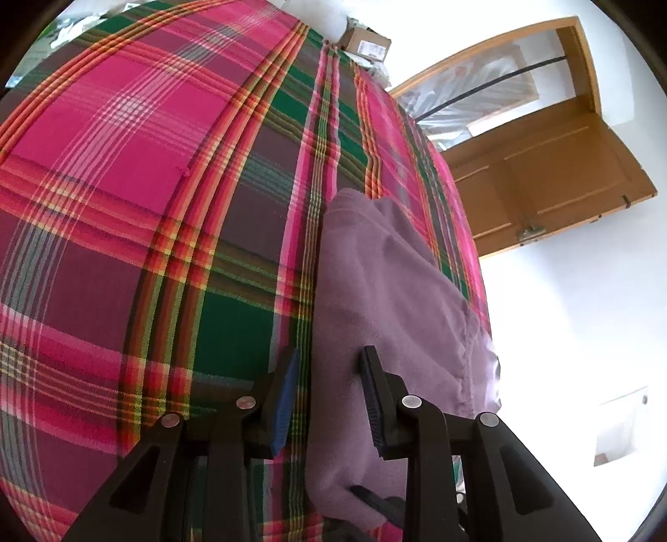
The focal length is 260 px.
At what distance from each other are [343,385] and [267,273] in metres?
0.067

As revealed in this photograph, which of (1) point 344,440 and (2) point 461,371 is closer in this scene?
(1) point 344,440

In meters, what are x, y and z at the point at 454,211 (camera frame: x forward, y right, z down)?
(0.498, 0.267, -0.161)

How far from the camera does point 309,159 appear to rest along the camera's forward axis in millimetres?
180

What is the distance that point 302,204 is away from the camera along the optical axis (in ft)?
0.528

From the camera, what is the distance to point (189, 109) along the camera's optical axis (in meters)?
0.112

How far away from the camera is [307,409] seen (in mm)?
124

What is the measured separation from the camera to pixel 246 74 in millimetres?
154

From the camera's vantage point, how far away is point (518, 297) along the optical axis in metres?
1.303

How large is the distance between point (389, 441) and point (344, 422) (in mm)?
45

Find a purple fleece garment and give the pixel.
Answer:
(375, 292)

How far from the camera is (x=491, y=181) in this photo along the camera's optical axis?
1.386m

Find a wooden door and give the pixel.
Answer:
[542, 179]

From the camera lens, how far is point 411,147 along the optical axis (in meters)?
0.410

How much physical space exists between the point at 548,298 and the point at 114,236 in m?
1.773

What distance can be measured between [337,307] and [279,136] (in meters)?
0.132

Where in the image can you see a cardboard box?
(367, 44)

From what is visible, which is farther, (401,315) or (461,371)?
(461,371)

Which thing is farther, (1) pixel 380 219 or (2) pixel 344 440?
(1) pixel 380 219

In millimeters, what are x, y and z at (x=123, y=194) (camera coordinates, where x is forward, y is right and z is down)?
(81, -93, -41)
